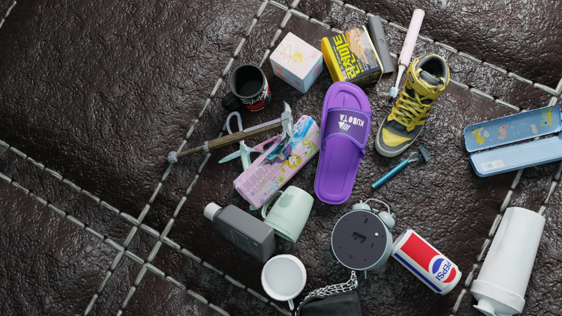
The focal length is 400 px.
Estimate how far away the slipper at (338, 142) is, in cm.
85.3
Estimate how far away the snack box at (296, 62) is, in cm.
93.0
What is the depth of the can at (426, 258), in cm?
83.1
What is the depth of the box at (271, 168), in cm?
91.1
